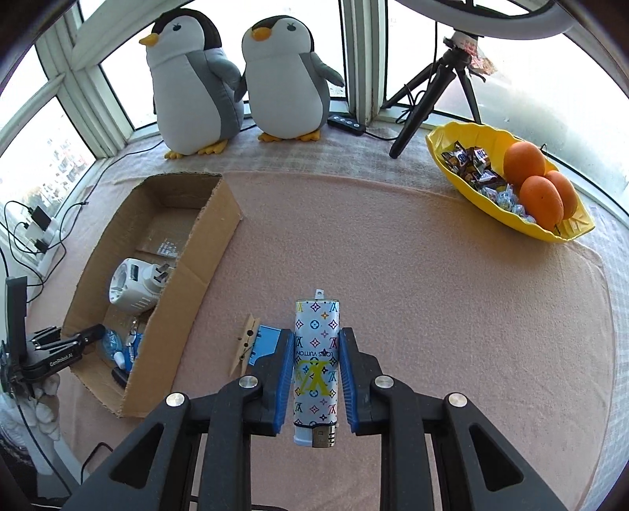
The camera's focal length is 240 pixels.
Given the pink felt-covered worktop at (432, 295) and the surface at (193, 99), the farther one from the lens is the surface at (193, 99).
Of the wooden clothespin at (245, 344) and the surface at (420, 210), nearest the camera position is the wooden clothespin at (245, 344).
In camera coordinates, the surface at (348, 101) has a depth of 0.348 m.
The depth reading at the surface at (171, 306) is 0.185 m.
